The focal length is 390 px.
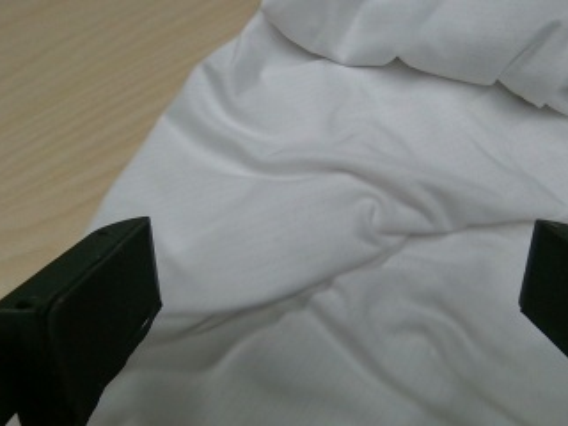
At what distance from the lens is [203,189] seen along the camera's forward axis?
156 millimetres

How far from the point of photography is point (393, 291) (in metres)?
0.127

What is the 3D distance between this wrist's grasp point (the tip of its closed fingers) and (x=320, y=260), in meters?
0.024

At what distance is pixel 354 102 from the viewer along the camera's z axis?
0.171 meters

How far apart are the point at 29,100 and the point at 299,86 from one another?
0.136 metres

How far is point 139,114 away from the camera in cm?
18.4

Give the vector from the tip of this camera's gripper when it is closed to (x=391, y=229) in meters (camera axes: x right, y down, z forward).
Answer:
(0.023, -0.001, 0.024)

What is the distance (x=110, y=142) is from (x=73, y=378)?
13.5 centimetres

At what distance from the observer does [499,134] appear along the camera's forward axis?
0.153 m

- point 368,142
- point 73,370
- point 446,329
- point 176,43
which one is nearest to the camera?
point 73,370

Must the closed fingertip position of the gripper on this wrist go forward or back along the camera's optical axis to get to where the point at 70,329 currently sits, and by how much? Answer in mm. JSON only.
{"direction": "back", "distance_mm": 52}

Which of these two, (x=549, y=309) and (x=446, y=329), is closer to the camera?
(x=549, y=309)

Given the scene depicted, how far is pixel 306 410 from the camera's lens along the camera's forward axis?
0.373 feet

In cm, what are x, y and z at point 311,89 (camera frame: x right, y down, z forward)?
(1.3, -5.7, 17.8)

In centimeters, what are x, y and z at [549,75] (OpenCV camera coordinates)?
(11.7, -6.1, 16.2)

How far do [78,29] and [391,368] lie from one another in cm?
24.2

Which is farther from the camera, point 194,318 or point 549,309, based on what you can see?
point 194,318

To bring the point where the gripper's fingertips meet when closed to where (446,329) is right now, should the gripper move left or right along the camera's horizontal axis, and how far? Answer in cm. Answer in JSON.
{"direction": "right", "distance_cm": 3.5}

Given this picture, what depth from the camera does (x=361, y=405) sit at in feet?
0.368

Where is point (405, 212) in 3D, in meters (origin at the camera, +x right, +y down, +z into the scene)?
(0.045, 0.000, 0.140)

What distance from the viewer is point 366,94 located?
17.2 centimetres

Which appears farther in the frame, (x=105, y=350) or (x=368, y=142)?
(x=368, y=142)

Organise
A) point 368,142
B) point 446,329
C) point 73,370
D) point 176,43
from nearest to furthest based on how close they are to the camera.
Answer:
point 73,370 → point 446,329 → point 368,142 → point 176,43

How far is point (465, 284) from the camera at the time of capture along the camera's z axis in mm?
123

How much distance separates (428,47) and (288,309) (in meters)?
0.138

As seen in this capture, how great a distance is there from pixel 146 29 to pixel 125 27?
0.013 meters
